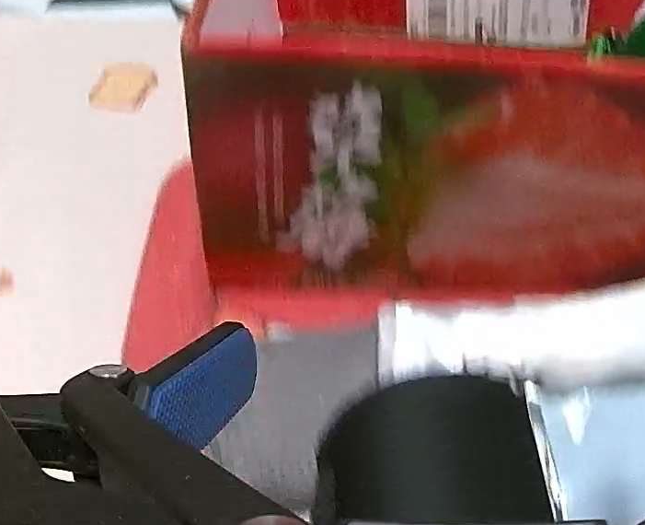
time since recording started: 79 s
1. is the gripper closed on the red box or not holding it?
it doesn't look like it's holding the red box.
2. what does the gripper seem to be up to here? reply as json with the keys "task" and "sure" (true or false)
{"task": "handling or packing items around a printed box", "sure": false}
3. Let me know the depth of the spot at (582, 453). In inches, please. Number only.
8.4
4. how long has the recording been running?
it's been running for 79 seconds.
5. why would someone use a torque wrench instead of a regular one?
it lets you tighten a bolt to a set torque so you don't over- or under-tighten it.
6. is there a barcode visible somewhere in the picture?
yes, there's a barcode near the top edge.
